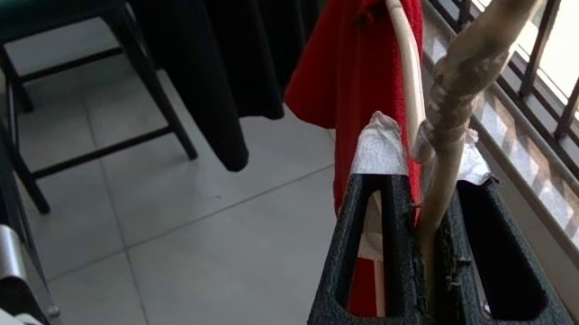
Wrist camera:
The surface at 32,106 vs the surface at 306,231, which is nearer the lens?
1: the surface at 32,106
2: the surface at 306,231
2
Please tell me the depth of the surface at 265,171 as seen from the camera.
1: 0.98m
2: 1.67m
2
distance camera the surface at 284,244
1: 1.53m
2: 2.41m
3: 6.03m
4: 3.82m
1
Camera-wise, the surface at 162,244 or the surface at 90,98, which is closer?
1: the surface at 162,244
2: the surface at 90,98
1
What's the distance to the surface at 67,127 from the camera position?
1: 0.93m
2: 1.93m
2
